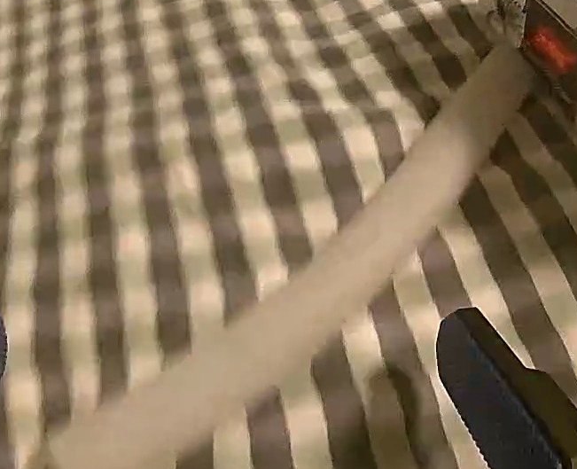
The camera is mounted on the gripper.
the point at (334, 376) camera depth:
13.2 cm.
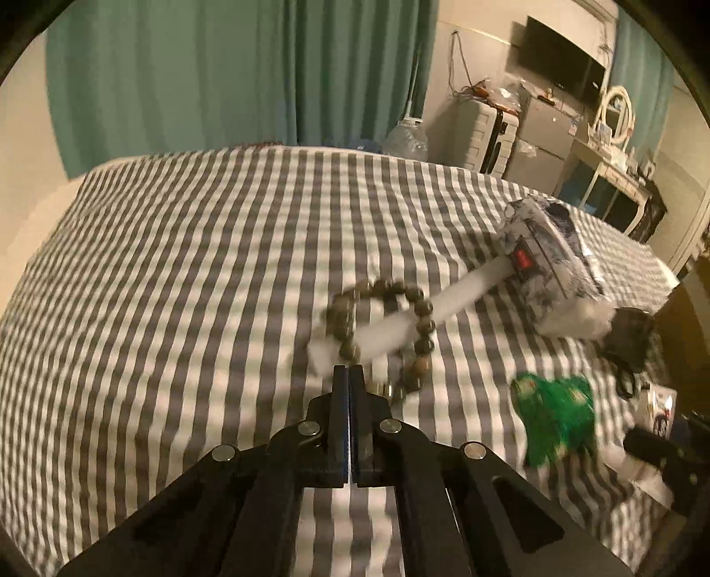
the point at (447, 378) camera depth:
15.4 cm.
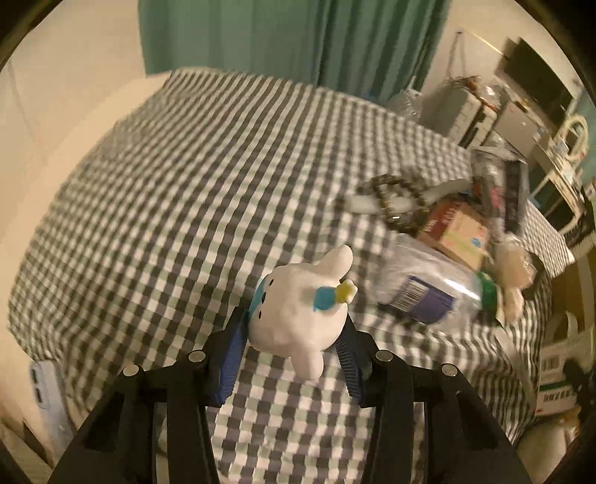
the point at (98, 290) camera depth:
17.2 cm.
